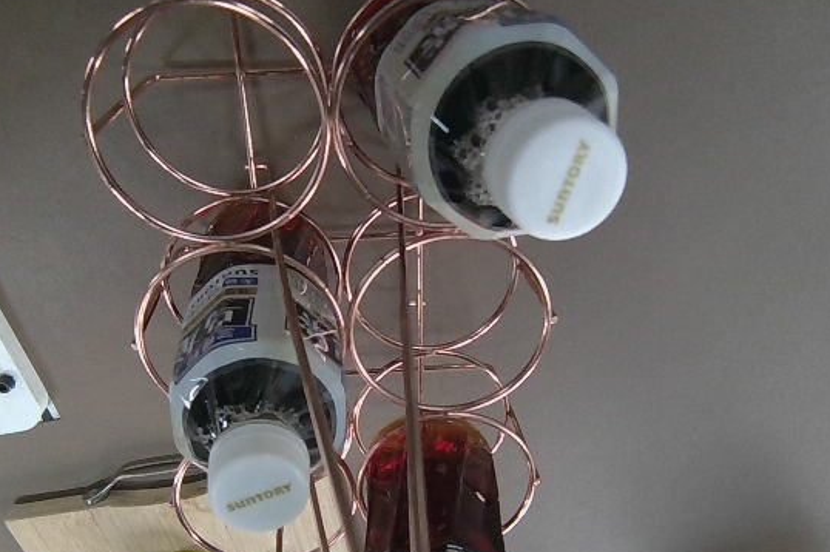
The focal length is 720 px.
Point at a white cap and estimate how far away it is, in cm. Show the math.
Pixel: (554, 159)
Endpoints: (503, 116), (603, 217)
Size in the image = √((603 - 503)² + (217 - 116)²) = 142 px
Real size ≈ 3.6 cm
Distance from the camera = focal length · real size / size in the image = 720 · 3.6 / 142 = 18.3 cm
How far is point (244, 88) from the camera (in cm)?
35.8
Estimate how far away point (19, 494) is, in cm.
51.4
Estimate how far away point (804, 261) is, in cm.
41.9
